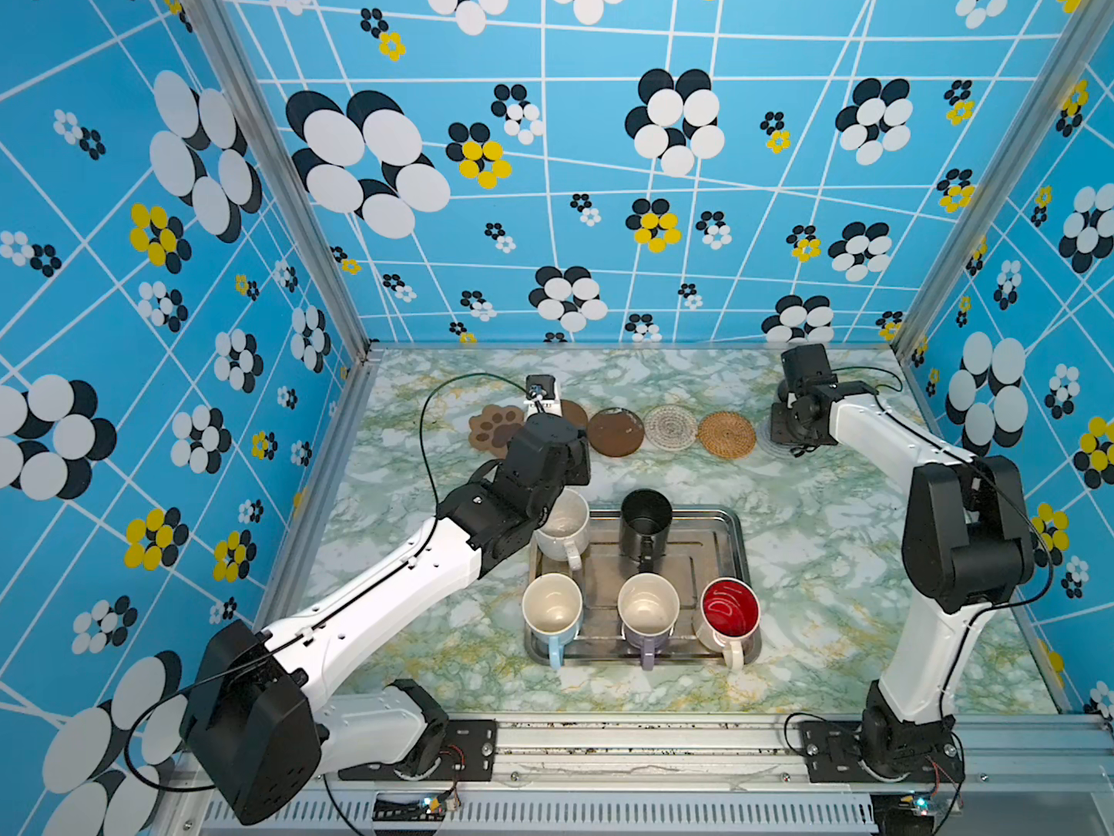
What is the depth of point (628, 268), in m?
1.124
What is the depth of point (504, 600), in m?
0.886
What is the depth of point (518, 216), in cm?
103.6
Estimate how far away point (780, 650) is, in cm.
83.8
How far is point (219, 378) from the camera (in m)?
0.822
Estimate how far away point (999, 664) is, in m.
0.825
